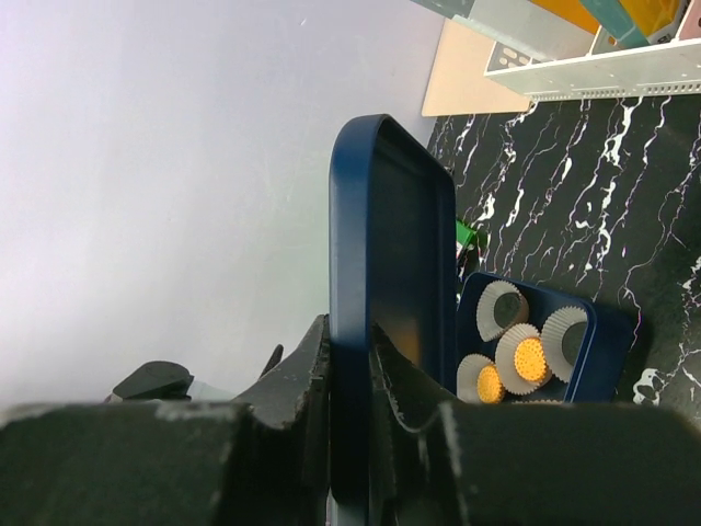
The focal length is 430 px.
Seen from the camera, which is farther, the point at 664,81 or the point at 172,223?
the point at 172,223

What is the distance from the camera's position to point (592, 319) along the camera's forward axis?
0.375m

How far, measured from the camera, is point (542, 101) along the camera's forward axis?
22.17 inches

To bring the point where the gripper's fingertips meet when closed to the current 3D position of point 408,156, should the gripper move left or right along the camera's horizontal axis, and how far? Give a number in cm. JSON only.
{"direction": "right", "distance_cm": 2.4}

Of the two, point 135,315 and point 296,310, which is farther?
point 296,310

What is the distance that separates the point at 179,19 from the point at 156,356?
605mm

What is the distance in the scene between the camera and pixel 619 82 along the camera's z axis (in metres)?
0.422

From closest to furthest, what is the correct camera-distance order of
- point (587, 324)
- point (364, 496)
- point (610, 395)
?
point (364, 496), point (587, 324), point (610, 395)

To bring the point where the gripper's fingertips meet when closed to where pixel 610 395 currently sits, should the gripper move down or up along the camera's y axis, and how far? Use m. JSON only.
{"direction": "down", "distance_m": 0.100}

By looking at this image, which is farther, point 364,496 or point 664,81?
point 664,81

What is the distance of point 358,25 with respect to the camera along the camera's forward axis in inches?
30.00

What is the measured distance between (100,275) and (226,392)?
1.135 feet

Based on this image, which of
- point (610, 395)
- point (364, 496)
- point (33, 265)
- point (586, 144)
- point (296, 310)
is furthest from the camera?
point (296, 310)

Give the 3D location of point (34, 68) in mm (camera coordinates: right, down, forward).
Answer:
(-481, -299, 637)

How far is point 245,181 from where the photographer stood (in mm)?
789

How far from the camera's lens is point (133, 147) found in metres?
0.714

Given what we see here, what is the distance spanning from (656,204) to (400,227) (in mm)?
348

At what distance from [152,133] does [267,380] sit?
0.748 m

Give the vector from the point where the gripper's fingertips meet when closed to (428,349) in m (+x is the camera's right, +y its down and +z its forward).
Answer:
(0.040, 0.022, 0.071)

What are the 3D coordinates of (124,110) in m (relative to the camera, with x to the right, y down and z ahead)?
(-0.375, -0.256, 0.691)

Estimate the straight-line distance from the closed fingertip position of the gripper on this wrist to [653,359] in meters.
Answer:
0.354

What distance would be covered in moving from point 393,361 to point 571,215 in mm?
461

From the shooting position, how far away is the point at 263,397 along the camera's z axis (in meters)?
0.078

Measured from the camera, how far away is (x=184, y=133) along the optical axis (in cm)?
73.1

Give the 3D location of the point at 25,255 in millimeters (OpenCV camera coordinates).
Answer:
(-557, -20, 717)

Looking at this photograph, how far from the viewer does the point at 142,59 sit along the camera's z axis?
26.59 inches

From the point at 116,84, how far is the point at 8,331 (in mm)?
470
